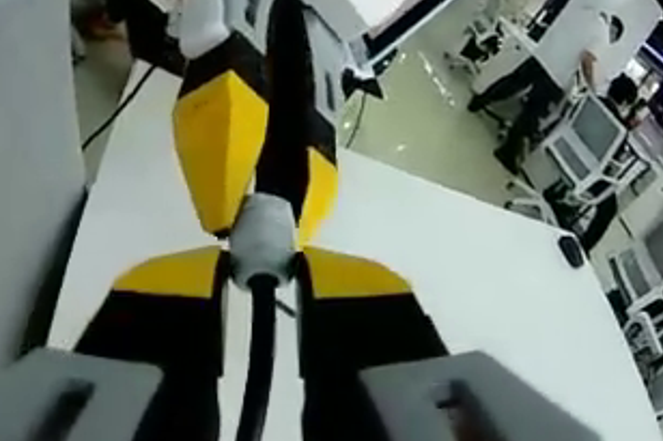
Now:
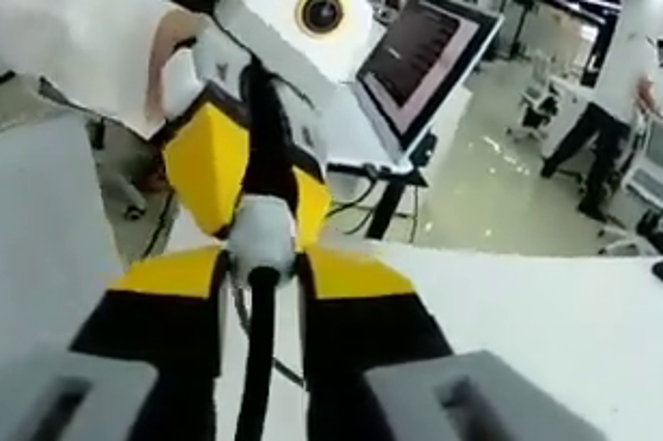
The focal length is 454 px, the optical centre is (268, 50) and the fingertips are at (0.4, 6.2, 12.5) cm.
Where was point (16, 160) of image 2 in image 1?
out of view
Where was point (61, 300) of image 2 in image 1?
[21, 172]
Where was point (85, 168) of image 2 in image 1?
[59, 26]
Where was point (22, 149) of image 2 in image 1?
out of view
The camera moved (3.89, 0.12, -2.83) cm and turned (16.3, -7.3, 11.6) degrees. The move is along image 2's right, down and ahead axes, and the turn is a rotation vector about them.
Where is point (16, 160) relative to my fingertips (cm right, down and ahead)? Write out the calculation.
Same point in image 1: out of view, so can't triangulate
Depth ≈ 26.5 cm
Right of the camera ≈ -16.9 cm
Down from the camera ≈ 7.4 cm
From the fingertips = (right, down, depth) - fingertips = (-16.9, 7.4, 26.5) - (0.4, 6.2, 12.5) = (-17.3, 1.2, 14.0) cm
Would the fingertips close on that exact spot? no
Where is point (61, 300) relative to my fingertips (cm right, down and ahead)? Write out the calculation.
Same point in image 1: (21, 172)
Lens distortion: too large to triangulate
Depth ≈ 28.2 cm
Right of the camera ≈ -15.8 cm
Down from the camera ≈ 19.1 cm
From the fingertips = (right, down, depth) - fingertips = (-15.8, 19.1, 28.2) - (0.4, 6.2, 12.5) = (-16.2, 12.9, 15.7) cm
Would the fingertips close on that exact spot? no
